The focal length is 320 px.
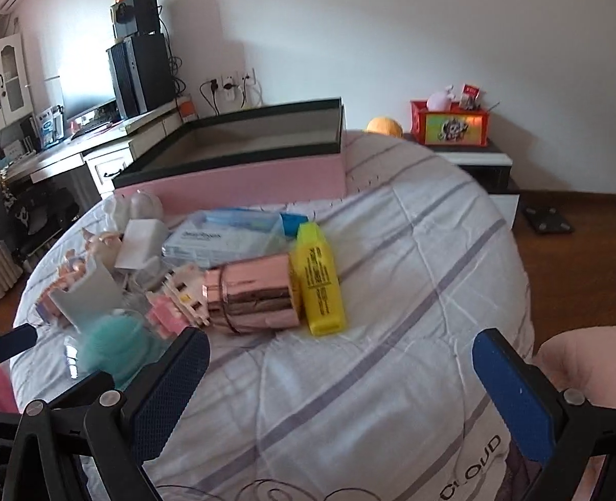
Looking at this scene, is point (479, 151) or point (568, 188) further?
point (568, 188)

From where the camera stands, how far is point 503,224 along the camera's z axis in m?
0.240

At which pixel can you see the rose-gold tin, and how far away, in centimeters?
(254, 297), 17.5 centimeters

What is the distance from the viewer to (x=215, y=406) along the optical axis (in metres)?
0.149

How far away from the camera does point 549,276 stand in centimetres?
100.8

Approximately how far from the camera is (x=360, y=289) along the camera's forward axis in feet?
0.667

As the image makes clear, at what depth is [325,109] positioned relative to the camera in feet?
1.542

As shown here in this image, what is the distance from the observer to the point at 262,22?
1.158 metres

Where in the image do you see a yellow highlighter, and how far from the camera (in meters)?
[318, 283], 0.199 meters

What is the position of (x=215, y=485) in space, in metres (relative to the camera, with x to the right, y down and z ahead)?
(-0.047, 0.111, 0.114)

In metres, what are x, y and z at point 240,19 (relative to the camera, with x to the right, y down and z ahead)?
(-0.346, -1.059, 1.153)

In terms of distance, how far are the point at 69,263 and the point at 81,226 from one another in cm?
17.0

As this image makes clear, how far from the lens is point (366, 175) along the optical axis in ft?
1.107

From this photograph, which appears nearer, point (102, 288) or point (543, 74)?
point (102, 288)

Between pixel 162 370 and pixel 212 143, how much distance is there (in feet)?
1.636

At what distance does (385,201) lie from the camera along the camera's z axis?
0.947 feet

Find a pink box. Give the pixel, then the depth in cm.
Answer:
(241, 184), 31.1 cm

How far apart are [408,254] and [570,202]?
189.5 cm

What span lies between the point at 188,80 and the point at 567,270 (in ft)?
6.563

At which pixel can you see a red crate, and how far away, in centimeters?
(449, 123), 113.7 centimeters

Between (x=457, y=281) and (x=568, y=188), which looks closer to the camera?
(x=457, y=281)
